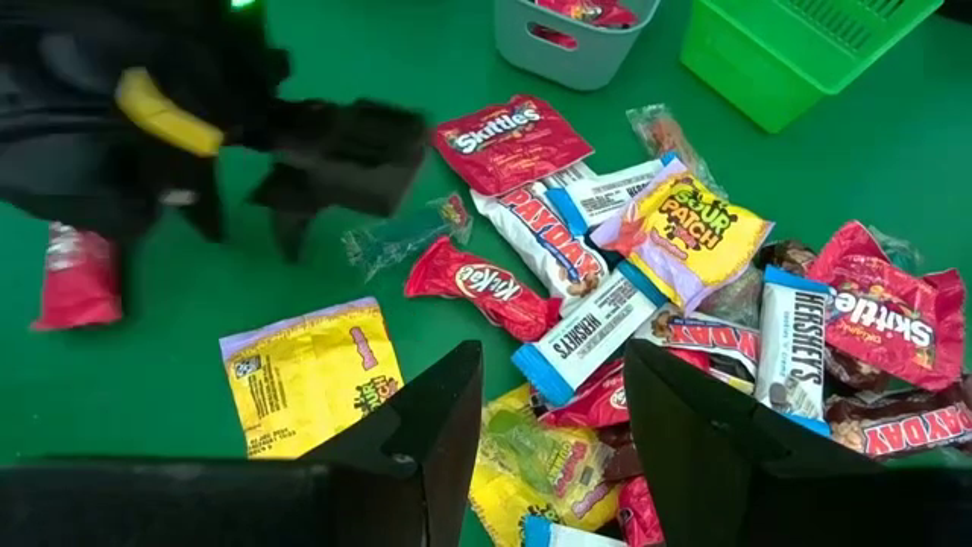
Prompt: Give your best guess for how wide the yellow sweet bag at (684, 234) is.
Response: approximately 7.2 centimeters

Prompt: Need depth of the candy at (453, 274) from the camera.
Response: approximately 26.1 centimeters

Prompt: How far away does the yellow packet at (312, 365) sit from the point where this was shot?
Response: approximately 24.3 centimeters

